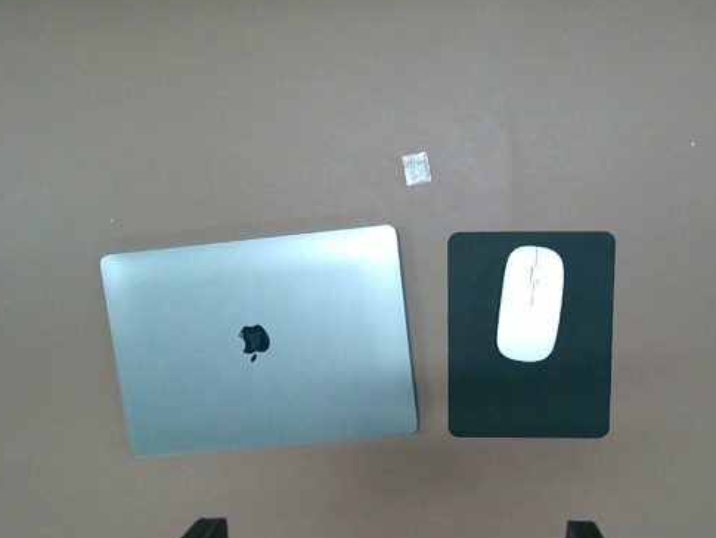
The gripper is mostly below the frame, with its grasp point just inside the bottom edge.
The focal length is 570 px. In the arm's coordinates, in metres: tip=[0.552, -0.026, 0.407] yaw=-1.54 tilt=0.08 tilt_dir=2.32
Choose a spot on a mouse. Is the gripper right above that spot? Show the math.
Mouse: pixel (533, 283)
Going straight down, the gripper lands at: (449, 321)
Offset right in the picture ~ 0.084 m
Offset up in the picture ~ 0.037 m
Picture right, in the arm's axes = (cos(yaw), sin(yaw)) = (cos(-1.54), sin(-1.54)) = (0.031, -1.000)
Picture up, in the arm's axes = (-sin(yaw), cos(yaw)) = (1.000, 0.031)
Move = offset right * picture right + offset up * picture up = 0.084 * (0.031, -1.000) + 0.037 * (1.000, 0.031) = (0.040, -0.083) m
Target = tip + move = (0.552, -0.026) + (0.040, -0.083) = (0.592, -0.109) m
Distance to move = sqrt(0.040**2 + (-0.083)**2) = 0.092 m
Lined up (within 0.02 m)? 0.092 >= 0.02, so no
